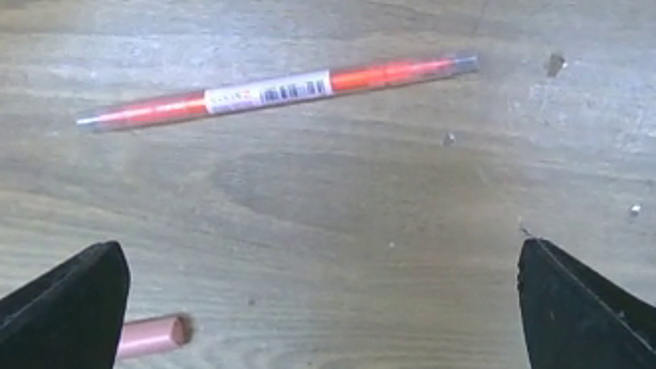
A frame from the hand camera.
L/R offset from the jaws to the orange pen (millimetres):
6 left
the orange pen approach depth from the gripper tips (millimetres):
131
